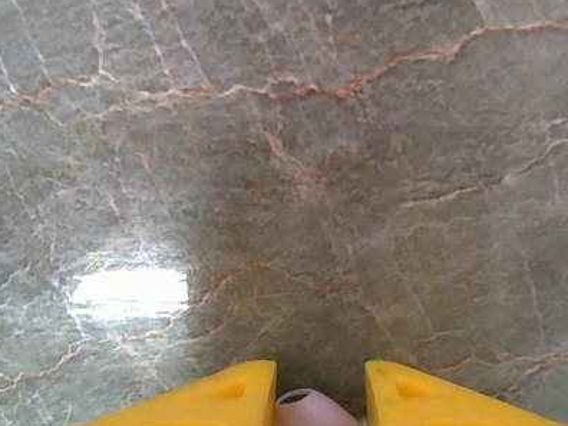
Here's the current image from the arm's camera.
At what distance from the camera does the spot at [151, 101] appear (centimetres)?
About 7.9 cm
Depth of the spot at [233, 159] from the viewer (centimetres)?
About 8.1 cm
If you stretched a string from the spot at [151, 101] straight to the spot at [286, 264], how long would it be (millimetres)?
About 31 mm
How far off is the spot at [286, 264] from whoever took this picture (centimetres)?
About 8.6 cm
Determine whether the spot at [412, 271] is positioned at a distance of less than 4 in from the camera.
Yes
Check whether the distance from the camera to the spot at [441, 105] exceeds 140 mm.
No
